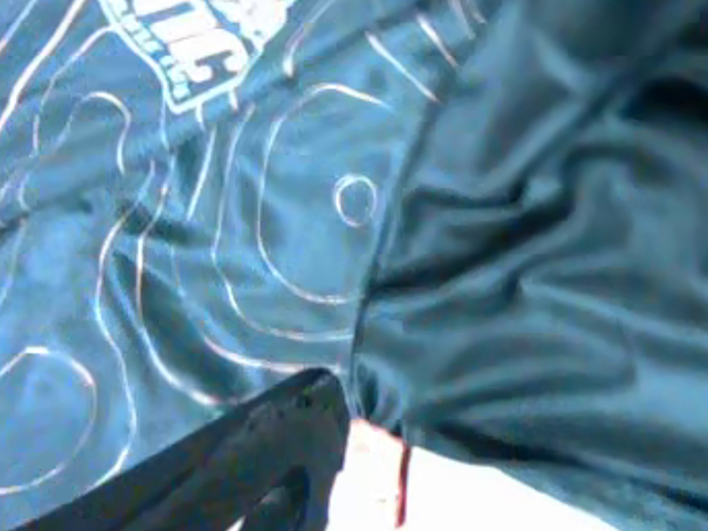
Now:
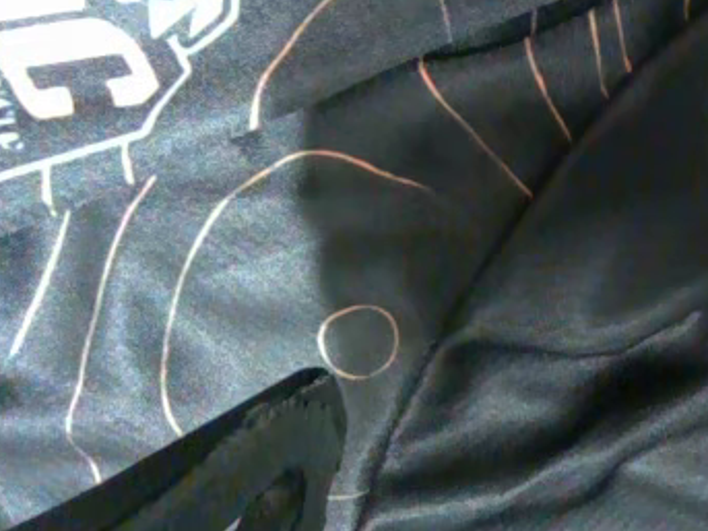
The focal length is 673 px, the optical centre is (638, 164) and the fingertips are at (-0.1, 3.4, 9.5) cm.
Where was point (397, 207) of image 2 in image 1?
[369, 115]
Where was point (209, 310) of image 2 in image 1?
[279, 185]
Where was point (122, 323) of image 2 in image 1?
[237, 194]
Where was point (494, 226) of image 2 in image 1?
[420, 123]
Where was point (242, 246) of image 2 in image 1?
[293, 144]
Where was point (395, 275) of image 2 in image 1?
[372, 157]
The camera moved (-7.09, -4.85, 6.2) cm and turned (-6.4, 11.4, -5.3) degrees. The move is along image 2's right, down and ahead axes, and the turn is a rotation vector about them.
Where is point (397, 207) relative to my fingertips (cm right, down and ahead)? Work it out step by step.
Same point in image 1: (369, 115)
Lens distortion: small
Without the rotation = (369, 115) rotated by (6.4, -11.4, 5.3) degrees = (202, -6)
Disparity in y = -6 - 207 = -213 px
Pixels from centre = -6 - 164 = -170 px
Depth = (focal length * move down - pixels from centre * move ahead) / disparity = (673 * (-4.85) - (-170) * 6.2) / (-213) = (-3264.05 - (-1054)) / (-213) = -2210.05 / (-213) = 10.4 cm
Right of the camera = (x - centre x) * depth / focal length = (397 - 638) * 10.4 / 673 = -3.7 cm
Down from the camera = (y - centre y) * depth / focal length = (207 - 164) * 10.4 / 673 = 0.7 cm
Offset = (right, down, depth) - fingertips = (-3.7, 0.7, 10.4) - (-0.1, 3.4, 9.5) = (-3.6, -2.7, 0.9) cm
Between the fingers? no
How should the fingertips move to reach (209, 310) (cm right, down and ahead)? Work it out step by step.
Same point in image 1: (279, 185)
Lens distortion: small
Without the rotation = (279, 185) rotated by (6.4, -11.4, 5.3) degrees = (84, 62)
Disparity in y = 62 - 310 = -248 px
Pixels from centre = 62 - 164 = -102 px
Depth = (focal length * move down - pixels from centre * move ahead) / disparity = (673 * (-4.85) - (-102) * 6.2) / (-248) = (-3264.05 - (-632.4)) / (-248) = -2631.65 / (-248) = 10.6 cm
Right of the camera = (x - centre x) * depth / focal length = (209 - 638) * 10.6 / 673 = -6.8 cm
Down from the camera = (y - centre y) * depth / focal length = (310 - 164) * 10.6 / 673 = 2.3 cm
Offset = (right, down, depth) - fingertips = (-6.8, 2.3, 10.6) - (-0.1, 3.4, 9.5) = (-6.7, -1.1, 1.1) cm
Between the fingers? no
